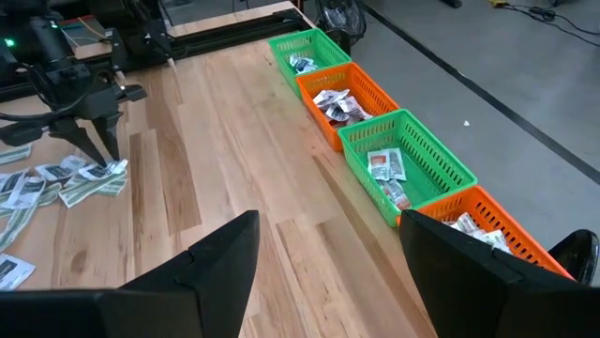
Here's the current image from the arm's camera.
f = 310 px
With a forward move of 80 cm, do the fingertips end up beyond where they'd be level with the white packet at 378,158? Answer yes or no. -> Yes
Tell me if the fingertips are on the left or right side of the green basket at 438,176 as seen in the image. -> Left
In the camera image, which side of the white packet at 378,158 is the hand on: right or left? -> Left
